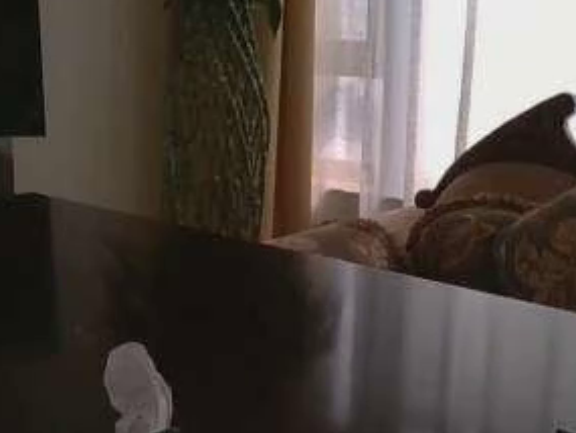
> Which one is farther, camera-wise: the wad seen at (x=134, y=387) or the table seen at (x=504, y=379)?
The table.
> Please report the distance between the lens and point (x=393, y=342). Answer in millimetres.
~464 mm.
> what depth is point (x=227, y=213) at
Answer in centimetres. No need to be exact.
~226 cm.
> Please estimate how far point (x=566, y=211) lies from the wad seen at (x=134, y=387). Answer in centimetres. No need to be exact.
~124 cm.
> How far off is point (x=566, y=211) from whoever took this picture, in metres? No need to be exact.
~1.42 m.
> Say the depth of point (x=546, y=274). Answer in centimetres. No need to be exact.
~137 cm.
